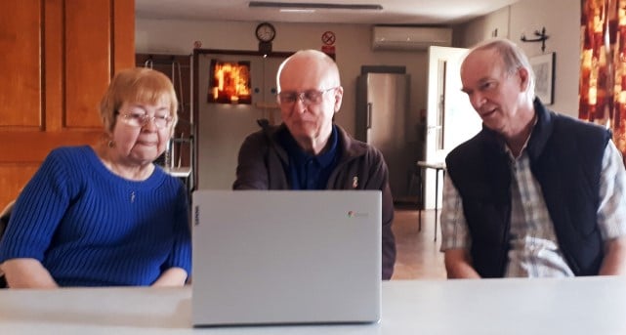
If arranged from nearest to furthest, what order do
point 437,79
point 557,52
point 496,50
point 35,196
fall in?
point 35,196 < point 496,50 < point 557,52 < point 437,79

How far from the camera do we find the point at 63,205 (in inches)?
54.9

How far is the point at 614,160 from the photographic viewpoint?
1.62 meters

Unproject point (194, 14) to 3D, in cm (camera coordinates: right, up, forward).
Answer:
(-139, 181, 726)

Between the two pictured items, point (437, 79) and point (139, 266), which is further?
point (437, 79)

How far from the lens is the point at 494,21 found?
6863 millimetres

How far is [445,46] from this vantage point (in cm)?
777

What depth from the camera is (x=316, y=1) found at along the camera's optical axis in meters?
6.56

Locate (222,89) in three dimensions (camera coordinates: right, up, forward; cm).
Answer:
(-114, 98, 775)

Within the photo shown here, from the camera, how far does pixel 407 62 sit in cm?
799

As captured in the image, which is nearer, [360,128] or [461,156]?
[461,156]

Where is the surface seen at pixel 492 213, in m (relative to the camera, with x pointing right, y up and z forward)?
(0.48, -0.12, 1.64)

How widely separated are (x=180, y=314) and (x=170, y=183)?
647mm

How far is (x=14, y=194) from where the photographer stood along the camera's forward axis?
335cm

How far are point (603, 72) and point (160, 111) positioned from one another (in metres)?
3.96

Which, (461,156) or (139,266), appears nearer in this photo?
(139,266)

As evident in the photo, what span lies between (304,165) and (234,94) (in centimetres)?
629

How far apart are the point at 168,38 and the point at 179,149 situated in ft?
4.56

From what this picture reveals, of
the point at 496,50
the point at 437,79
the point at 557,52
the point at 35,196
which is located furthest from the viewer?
the point at 437,79

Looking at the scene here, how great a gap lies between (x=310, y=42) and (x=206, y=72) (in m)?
1.37

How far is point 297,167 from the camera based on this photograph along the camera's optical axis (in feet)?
5.41

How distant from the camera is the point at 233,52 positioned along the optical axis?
7691 millimetres

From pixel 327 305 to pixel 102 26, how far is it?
2.89m
